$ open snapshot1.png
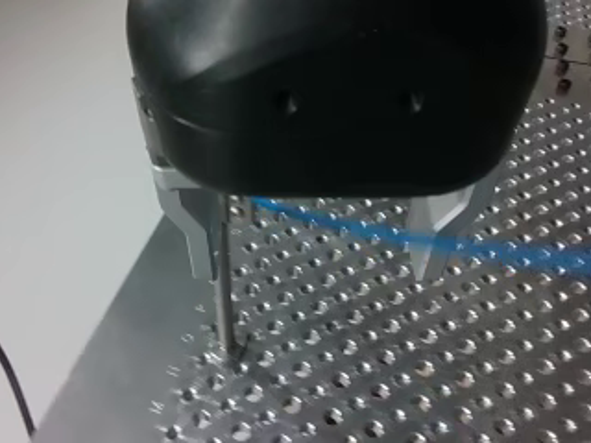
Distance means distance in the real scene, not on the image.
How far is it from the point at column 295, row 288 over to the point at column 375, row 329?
2.0 in

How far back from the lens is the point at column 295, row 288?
12.6 in

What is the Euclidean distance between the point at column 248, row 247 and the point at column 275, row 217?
1.2 in

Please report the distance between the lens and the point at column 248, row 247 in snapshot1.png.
13.5 in

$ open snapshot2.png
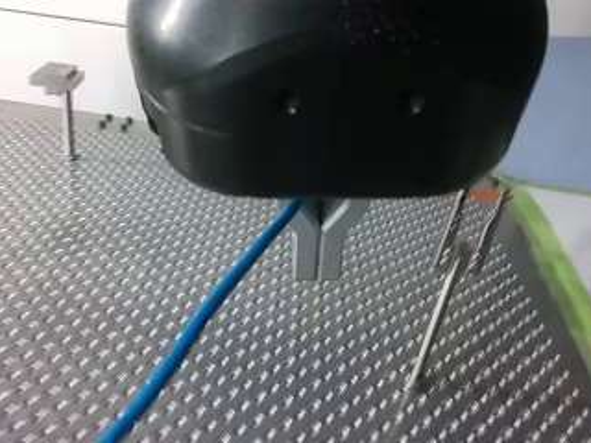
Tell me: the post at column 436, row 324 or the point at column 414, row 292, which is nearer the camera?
the post at column 436, row 324

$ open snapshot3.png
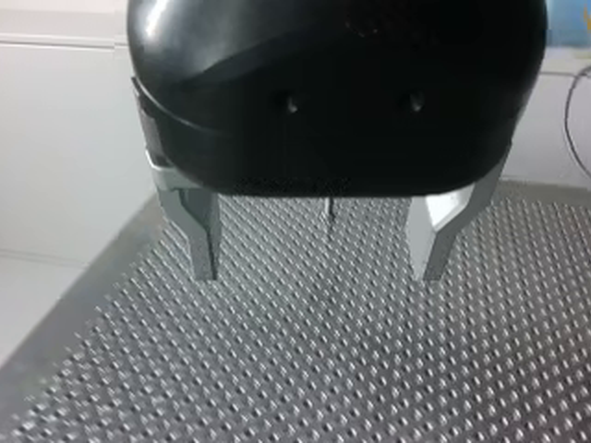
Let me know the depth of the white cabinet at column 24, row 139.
61.1 in

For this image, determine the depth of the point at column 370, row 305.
23.1 in

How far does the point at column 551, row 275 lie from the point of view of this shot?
25.0 in

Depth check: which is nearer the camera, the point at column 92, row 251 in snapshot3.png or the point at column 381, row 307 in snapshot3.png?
the point at column 381, row 307 in snapshot3.png

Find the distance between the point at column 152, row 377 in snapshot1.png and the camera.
11.0 in

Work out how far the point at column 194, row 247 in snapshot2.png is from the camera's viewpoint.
21.7 in

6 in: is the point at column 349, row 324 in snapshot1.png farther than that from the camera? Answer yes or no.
yes

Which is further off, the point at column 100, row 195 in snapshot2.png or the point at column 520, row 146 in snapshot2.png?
the point at column 520, row 146 in snapshot2.png

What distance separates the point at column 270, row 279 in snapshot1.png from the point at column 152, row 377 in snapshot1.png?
3.4 in

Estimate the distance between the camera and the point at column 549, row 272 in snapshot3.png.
25.2 in

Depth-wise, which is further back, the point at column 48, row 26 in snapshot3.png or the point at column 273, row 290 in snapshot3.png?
the point at column 48, row 26 in snapshot3.png

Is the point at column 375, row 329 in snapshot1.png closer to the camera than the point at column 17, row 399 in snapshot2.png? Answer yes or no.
yes

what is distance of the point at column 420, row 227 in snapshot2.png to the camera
25.9 in

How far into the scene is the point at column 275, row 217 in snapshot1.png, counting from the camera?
14.2 in

